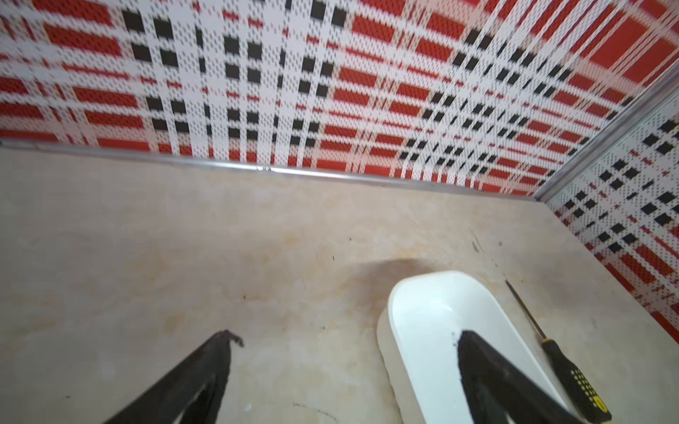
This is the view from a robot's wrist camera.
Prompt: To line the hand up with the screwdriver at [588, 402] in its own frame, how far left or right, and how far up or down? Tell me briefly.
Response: You'd move 30.4 centimetres right and 24.2 centimetres down.

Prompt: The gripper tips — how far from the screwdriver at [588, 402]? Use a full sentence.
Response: From the end effector fingertips to the screwdriver at [588, 402] it is 40.1 centimetres.

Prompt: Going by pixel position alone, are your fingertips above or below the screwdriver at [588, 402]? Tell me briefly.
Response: In the image, the fingertips are above the screwdriver at [588, 402].

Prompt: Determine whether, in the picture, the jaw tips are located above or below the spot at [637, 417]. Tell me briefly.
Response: The jaw tips appear above the spot at [637, 417] in the picture.

